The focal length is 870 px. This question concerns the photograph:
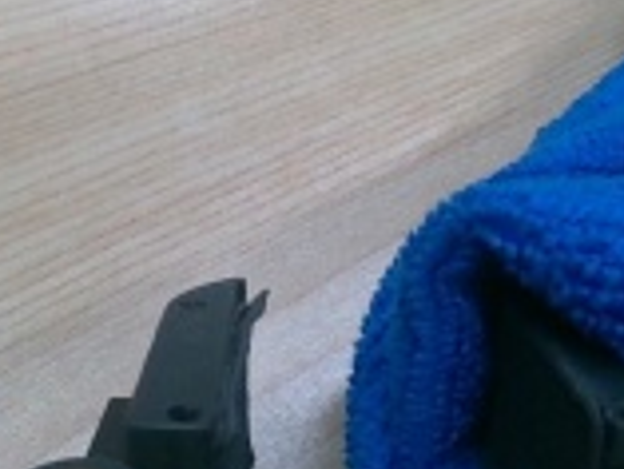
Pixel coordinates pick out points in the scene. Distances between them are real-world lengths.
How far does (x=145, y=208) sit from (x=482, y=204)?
0.233ft

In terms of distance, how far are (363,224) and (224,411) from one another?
75mm

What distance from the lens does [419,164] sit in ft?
0.51

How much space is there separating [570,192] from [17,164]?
3.68 inches

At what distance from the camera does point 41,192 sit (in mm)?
141

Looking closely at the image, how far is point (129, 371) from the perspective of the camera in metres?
0.13

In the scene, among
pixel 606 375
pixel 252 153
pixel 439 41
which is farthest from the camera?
pixel 439 41

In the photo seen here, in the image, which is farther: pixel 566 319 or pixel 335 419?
pixel 335 419

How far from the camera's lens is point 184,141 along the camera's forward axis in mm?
151

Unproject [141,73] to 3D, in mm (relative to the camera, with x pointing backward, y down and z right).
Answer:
(-157, -29, -31)

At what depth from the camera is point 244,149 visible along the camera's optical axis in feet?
0.50

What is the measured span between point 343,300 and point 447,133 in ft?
0.14

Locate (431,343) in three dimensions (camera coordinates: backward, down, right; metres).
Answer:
(-0.092, 0.012, 0.013)

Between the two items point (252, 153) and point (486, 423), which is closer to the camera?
point (486, 423)

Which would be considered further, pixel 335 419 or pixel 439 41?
pixel 439 41

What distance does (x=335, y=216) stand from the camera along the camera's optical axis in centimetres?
14.8

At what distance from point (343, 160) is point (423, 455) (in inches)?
2.82

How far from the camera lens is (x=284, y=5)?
0.17 m

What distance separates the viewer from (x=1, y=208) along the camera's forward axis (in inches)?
5.45

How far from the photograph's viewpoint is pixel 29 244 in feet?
0.45

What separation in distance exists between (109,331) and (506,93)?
0.09m

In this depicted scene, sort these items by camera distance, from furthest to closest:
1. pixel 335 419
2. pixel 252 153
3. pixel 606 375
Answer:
pixel 252 153, pixel 335 419, pixel 606 375

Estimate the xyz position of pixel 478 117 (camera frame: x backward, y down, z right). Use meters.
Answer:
(-0.165, -0.022, 0.031)
